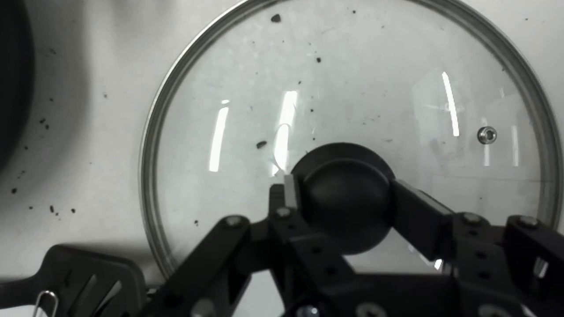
the lid seen at 352,110 observed depth - 21.6 cm
3D distance between the point at 49,262 and the lid seen at 352,110 - 24.1 cm
farther from camera (the point at 365,89 vs the point at 199,302) - The point at 365,89
lens-to-point at 49,262 distance - 23.3 cm
the point at 211,44 camera range - 21.9 cm
